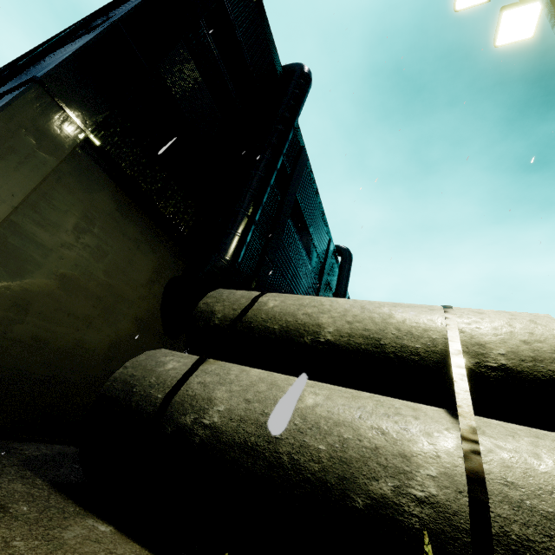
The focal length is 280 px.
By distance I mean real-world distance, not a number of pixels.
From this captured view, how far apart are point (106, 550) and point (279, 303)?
3538 millimetres

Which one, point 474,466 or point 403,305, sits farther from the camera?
point 403,305

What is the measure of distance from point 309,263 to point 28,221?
47.4 feet

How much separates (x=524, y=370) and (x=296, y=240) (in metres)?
12.9

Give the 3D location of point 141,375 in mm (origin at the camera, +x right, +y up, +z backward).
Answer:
(-1875, -1360, -3834)

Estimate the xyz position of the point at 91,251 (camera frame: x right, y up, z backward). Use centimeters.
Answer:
(-379, 52, -566)

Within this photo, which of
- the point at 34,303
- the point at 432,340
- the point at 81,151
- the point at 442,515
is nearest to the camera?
the point at 442,515

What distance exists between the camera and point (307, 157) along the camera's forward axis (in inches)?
629

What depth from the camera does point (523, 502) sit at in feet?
6.49

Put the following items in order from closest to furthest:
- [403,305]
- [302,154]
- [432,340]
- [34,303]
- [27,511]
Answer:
[27,511] < [432,340] < [403,305] < [34,303] < [302,154]

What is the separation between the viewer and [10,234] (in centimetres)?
451

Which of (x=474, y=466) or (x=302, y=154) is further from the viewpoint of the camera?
(x=302, y=154)

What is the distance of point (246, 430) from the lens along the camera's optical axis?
113 inches

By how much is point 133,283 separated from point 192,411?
4365 mm

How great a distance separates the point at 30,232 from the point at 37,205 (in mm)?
486

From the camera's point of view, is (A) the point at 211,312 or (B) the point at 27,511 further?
(A) the point at 211,312

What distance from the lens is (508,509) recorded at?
197cm

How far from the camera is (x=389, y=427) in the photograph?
103 inches

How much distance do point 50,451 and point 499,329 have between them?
22.8ft

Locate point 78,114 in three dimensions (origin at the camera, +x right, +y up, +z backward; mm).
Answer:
(-3681, 3024, -5133)

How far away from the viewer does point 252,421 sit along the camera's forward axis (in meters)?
2.92

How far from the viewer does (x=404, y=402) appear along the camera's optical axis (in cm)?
306

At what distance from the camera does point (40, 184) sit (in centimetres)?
469
